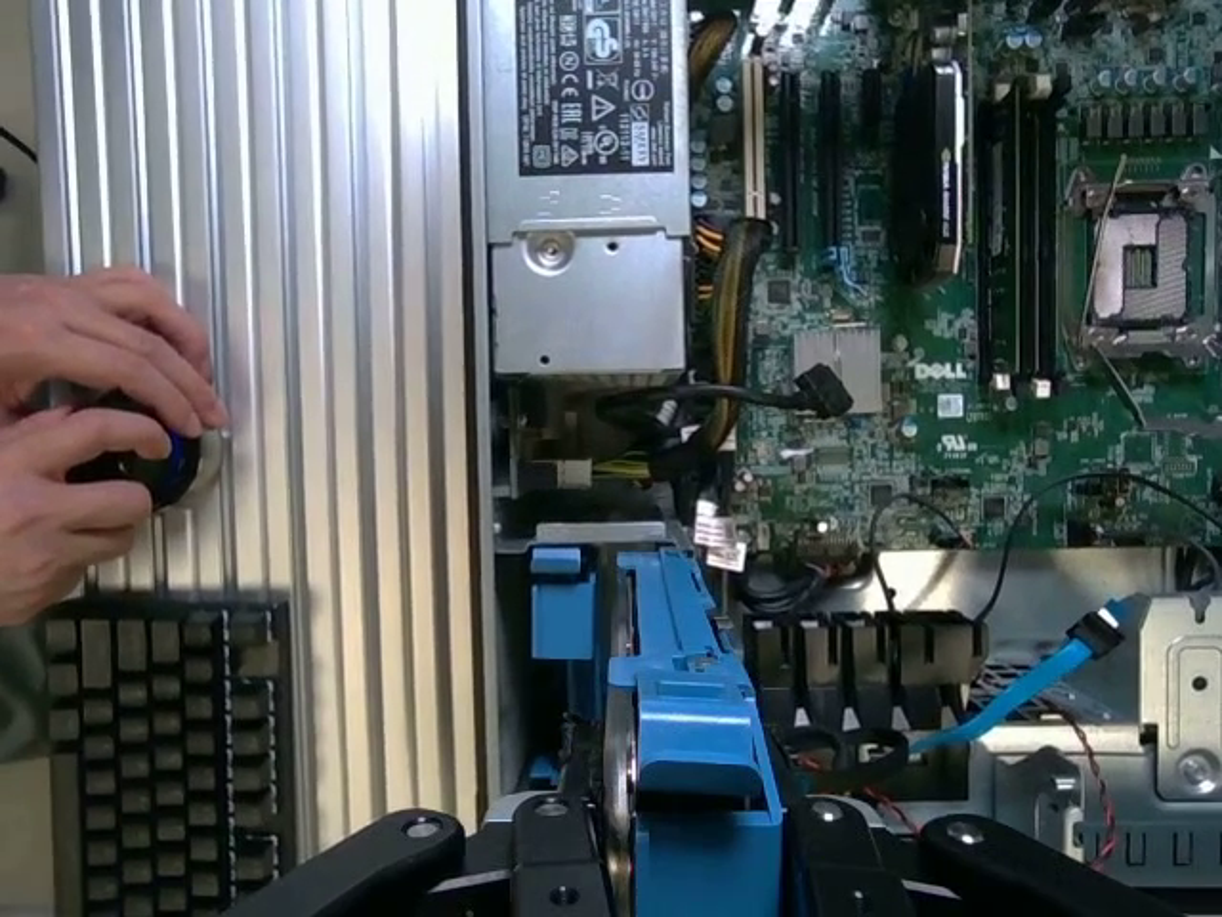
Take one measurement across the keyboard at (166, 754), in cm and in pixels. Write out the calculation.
Real size ≈ 12.4 cm
Edges: (52, 758), (290, 751)
Size in the image = sqrt((290 - 52)^2 + (758 - 751)^2) = 238 px
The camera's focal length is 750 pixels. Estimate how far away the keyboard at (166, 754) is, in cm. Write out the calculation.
Depth = focal length * real size / size in the image = 750 * 12.4 / 238 = 39.1 cm
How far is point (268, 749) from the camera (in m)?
0.40
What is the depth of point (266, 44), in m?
0.42
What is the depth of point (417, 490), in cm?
42.3
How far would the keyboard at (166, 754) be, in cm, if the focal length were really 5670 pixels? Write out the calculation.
Depth = focal length * real size / size in the image = 5670 * 12.4 / 238 = 295.4 cm
